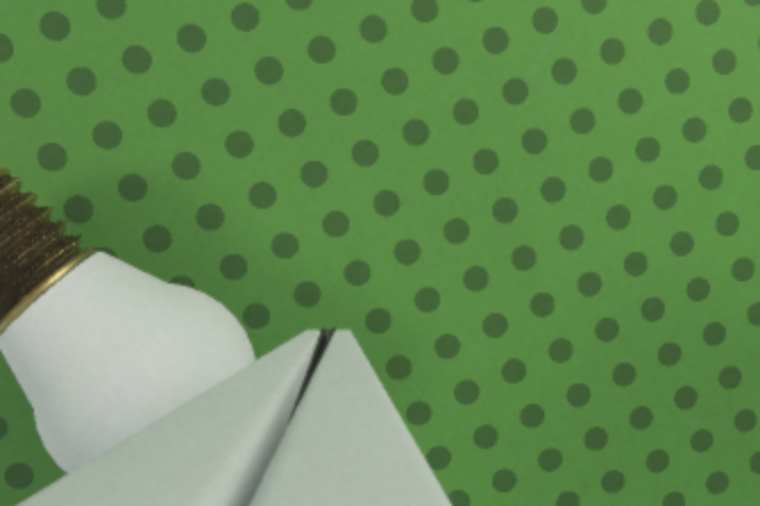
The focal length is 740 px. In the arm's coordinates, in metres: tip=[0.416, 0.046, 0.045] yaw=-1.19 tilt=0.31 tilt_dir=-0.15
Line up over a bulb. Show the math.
Bulb: at (73, 316)
Spot straight below the gripper: (341, 272)
Error right in the image ≈ -0.050 m
Error up in the image ≈ 0.002 m
Image right, in the arm's axes = (cos(yaw), sin(yaw)) = (cos(-1.19), sin(-1.19)) = (0.372, -0.928)
Image up, in the arm's axes = (-sin(yaw), cos(yaw)) = (0.928, 0.372)
Move = error right × image right + error up × image up = -0.050 × (0.372, -0.928) + 0.002 × (0.928, 0.372) = (-0.017, 0.047) m
New position = tip + move = (0.416, 0.046) + (-0.017, 0.047) = (0.399, 0.093) m
Distance to move = √((-0.017)² + 0.047²) = 0.050 m
Already lined up (within 0.02 m)? 0.050 ≥ 0.02, so no
